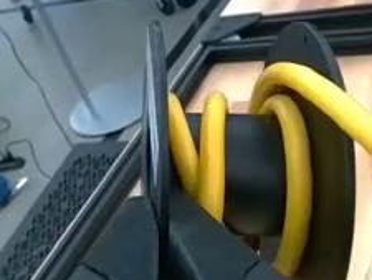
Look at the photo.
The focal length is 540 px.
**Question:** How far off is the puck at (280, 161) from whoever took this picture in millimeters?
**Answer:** 123

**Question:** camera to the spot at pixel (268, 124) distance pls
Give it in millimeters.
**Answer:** 127

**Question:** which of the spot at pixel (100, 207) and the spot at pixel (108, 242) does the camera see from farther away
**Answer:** spot at pixel (100, 207)

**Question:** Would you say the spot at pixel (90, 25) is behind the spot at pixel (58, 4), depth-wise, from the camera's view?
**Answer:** no

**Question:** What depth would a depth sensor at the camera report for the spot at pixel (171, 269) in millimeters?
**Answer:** 85

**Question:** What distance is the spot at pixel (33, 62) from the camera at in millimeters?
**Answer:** 2828

